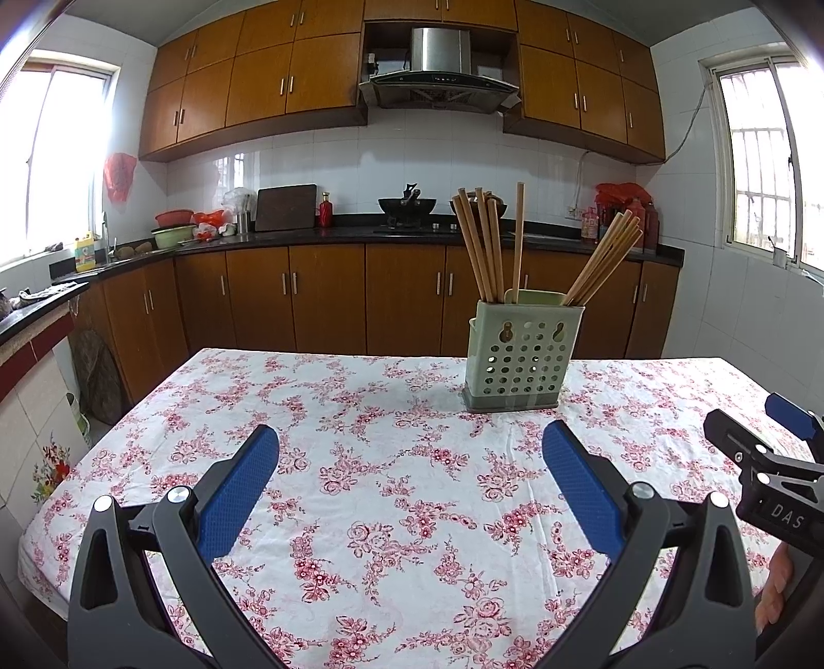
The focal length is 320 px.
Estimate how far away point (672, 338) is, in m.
1.548
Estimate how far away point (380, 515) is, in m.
0.232
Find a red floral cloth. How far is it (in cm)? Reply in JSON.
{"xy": [410, 532], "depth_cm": 21.7}
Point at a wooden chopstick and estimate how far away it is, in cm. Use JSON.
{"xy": [456, 200], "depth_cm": 26.1}
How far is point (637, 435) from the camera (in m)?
0.313
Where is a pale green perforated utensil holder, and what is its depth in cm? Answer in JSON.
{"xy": [521, 345], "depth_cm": 34.7}
